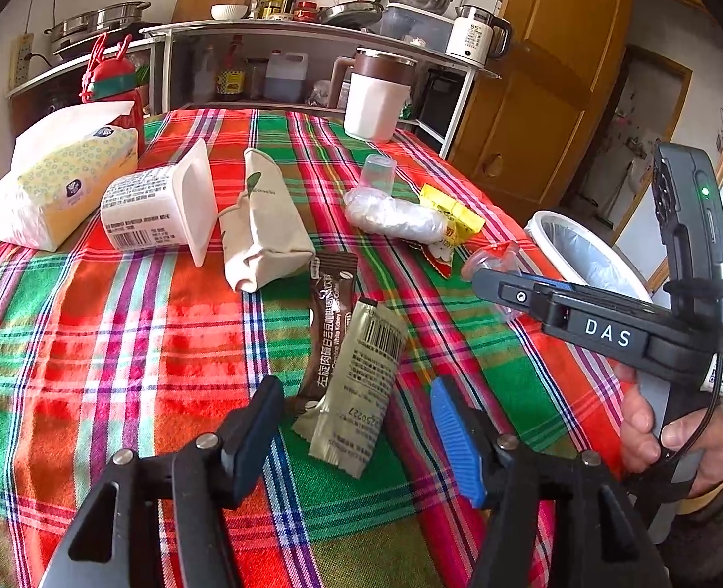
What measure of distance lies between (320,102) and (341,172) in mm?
1013

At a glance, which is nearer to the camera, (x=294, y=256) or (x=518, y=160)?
(x=294, y=256)

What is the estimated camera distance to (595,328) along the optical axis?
91 mm

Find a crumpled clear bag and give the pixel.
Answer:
[394, 214]

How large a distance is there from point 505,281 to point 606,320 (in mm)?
73

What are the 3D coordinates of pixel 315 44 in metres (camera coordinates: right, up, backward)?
(-0.186, 1.061, -0.960)

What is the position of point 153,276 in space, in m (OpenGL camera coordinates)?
(-0.121, 0.011, -0.147)

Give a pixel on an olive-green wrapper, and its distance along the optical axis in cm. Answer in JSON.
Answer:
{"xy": [360, 382], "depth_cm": 11.6}

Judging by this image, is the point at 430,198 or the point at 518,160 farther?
the point at 518,160

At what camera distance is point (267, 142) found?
0.320 meters

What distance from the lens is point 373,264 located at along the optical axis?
194 millimetres

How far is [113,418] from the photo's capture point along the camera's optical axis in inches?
3.46

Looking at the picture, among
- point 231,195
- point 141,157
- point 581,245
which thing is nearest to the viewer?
point 231,195

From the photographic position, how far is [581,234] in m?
0.405

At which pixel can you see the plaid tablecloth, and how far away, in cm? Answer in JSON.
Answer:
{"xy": [112, 338], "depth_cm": 11.5}

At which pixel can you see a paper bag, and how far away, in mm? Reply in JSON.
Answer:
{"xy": [261, 229], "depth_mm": 138}

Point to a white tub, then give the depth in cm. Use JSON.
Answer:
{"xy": [157, 209], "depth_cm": 13.3}

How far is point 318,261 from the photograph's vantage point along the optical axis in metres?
0.154

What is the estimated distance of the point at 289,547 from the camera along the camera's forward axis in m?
0.077

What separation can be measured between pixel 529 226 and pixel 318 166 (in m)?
0.270

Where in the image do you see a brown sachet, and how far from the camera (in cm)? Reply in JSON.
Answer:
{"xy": [330, 298], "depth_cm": 13.8}

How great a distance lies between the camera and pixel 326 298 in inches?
5.45

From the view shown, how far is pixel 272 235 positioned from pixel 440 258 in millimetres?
121
